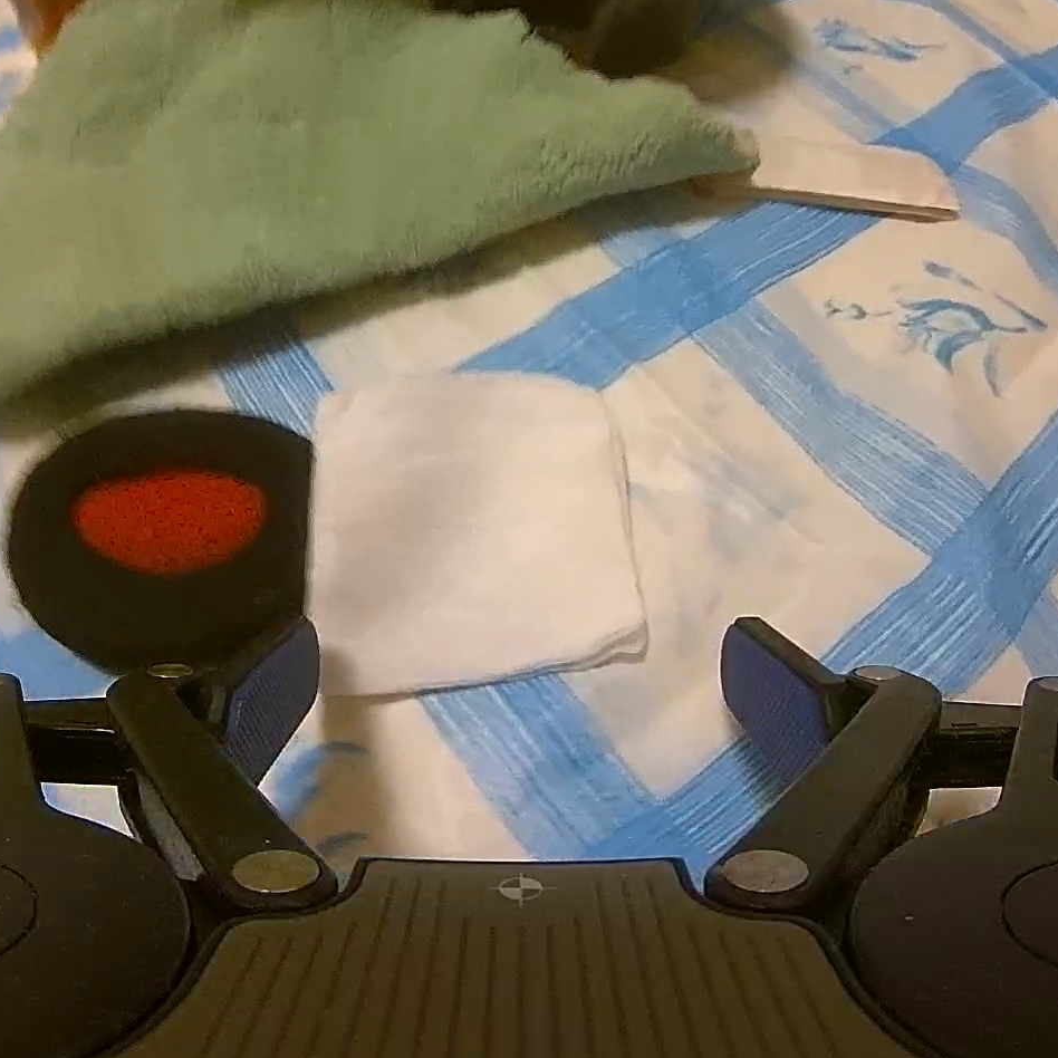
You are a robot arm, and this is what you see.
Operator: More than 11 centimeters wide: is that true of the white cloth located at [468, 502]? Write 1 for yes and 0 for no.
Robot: 0
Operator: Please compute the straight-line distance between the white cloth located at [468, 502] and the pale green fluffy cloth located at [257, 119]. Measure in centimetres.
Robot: 12.8
